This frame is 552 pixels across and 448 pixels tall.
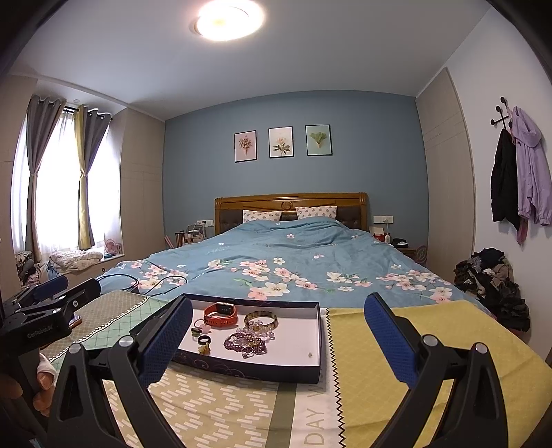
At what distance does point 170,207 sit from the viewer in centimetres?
279.1

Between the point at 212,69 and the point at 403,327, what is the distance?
2.493 meters

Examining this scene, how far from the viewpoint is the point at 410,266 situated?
90.8 cm

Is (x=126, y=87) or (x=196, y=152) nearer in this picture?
(x=126, y=87)

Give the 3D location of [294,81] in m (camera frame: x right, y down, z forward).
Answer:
(0.200, -1.866, 2.009)

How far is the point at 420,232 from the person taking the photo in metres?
2.196

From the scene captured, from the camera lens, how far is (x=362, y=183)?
2.263 m

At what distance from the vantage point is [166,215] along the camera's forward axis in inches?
111.28

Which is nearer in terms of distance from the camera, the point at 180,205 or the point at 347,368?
the point at 347,368

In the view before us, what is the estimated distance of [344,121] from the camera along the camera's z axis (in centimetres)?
219.0

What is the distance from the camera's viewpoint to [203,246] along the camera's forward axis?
61.83 inches

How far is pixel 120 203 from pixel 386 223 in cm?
318.8

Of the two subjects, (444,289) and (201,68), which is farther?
(201,68)

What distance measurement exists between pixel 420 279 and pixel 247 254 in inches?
33.17

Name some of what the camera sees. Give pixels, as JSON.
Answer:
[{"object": "orange smartwatch", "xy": [220, 314]}, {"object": "gold-brown bangle", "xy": [261, 319]}, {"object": "black ring", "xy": [203, 341]}]

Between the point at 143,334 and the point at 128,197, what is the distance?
279.1 cm

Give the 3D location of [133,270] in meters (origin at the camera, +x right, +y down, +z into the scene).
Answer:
(-0.784, 0.175, 0.956)

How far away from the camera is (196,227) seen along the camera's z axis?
8.864 ft
